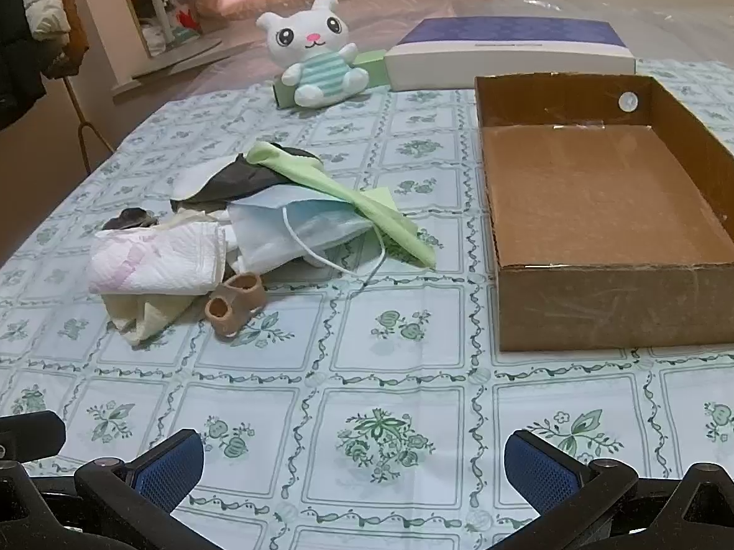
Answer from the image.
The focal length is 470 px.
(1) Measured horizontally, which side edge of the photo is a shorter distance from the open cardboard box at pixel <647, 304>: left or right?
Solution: Right.
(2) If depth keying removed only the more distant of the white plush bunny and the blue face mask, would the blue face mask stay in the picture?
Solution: Yes.
